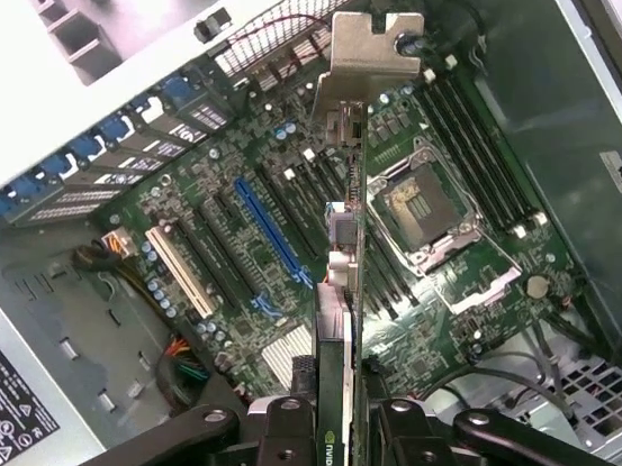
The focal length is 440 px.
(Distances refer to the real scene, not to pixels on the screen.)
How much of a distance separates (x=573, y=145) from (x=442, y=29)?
143 mm

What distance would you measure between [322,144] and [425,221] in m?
0.11

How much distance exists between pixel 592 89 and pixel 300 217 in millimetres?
221

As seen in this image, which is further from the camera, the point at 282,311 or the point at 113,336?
the point at 282,311

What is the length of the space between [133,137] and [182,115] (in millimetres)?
32

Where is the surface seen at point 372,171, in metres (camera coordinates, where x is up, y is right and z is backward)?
(0.052, 0.052, -0.369)

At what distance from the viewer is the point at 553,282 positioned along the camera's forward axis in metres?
0.38

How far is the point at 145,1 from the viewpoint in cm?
36.9

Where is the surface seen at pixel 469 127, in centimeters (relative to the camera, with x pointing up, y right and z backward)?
(8.7, 13.1, -36.3)

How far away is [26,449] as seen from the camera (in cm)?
23.9

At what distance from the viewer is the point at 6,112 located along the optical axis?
0.38m

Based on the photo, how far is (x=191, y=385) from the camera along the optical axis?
0.34m

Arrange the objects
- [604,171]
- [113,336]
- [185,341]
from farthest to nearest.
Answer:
[185,341]
[113,336]
[604,171]

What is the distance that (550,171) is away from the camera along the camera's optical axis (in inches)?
13.14

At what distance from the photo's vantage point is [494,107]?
0.36m

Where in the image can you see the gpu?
[343, 285]

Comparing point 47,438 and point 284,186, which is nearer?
point 47,438

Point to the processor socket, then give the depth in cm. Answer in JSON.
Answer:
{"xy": [421, 201], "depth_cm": 37.2}

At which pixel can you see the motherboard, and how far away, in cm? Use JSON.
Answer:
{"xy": [239, 295], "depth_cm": 38.0}

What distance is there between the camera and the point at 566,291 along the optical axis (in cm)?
38.0
